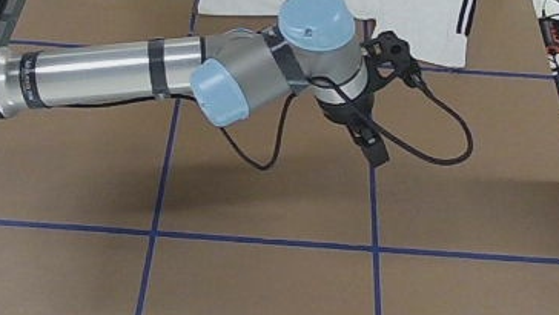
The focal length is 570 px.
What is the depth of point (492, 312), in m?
0.947
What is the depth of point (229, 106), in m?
0.623
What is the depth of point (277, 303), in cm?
95.5
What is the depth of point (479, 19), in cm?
131.6
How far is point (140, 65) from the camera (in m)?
0.730
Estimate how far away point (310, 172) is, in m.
1.092
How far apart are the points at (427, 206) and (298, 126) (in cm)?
28.8
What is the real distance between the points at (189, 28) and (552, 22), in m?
0.879
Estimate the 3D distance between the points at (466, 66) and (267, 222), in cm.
55.8
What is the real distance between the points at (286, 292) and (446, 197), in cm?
34.9
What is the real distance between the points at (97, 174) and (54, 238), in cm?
13.8
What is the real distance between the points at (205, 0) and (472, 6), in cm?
63.0
